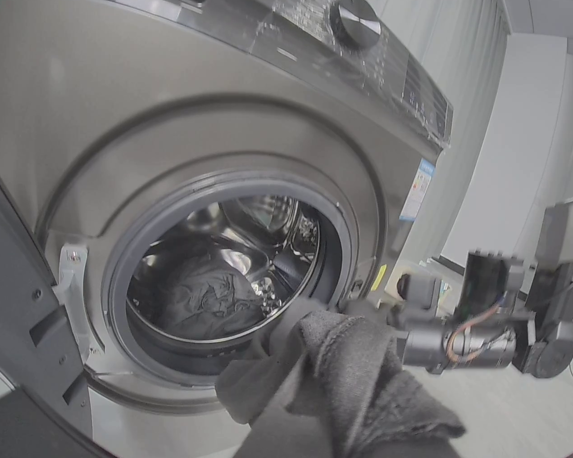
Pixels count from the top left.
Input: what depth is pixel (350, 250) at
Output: ~13.3 inches
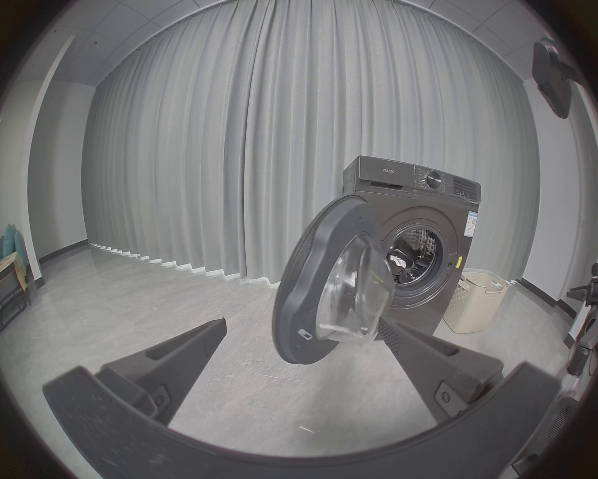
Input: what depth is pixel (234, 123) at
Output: ~37.1 inches
